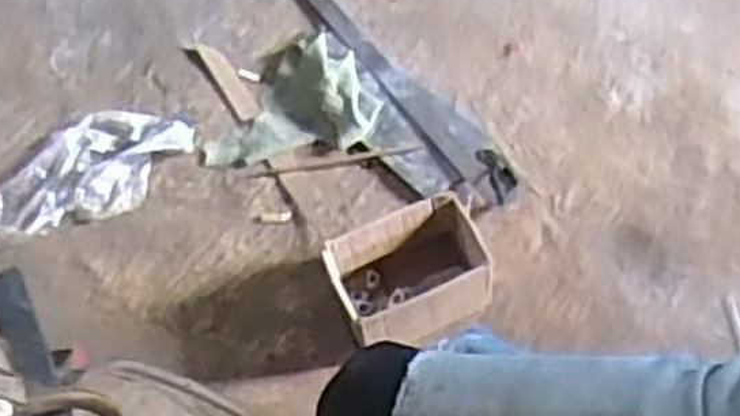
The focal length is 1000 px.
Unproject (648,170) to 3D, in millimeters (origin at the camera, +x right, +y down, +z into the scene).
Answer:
(344, -47, 1216)

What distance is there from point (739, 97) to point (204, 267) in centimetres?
70.3

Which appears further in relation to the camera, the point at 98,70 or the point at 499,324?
the point at 98,70

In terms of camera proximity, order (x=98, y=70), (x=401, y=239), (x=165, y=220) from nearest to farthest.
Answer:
1. (x=401, y=239)
2. (x=165, y=220)
3. (x=98, y=70)

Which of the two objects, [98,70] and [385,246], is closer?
[385,246]

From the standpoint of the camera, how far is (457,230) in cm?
109.2

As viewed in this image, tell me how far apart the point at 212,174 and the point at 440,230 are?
0.304 meters

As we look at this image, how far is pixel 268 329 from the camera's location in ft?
3.641

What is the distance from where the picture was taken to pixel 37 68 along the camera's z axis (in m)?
1.355

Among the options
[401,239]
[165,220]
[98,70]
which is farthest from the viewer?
[98,70]

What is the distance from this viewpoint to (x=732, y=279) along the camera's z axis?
1114mm

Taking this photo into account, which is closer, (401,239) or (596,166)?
(401,239)

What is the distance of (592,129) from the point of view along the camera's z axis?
48.89 inches

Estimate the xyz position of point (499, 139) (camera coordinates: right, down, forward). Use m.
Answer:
(0.164, -0.086, 1.254)

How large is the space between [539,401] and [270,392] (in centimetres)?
52.4

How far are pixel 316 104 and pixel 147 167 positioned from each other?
215 mm

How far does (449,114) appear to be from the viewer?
126.2cm

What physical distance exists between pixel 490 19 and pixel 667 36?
23.8 centimetres

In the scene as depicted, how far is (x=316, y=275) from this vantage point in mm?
1152

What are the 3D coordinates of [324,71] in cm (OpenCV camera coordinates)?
(-5.5, -16.9, 125.9)

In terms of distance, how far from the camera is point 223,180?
1.224 metres

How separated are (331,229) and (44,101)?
42.8 cm

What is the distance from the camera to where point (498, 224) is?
1.176 metres
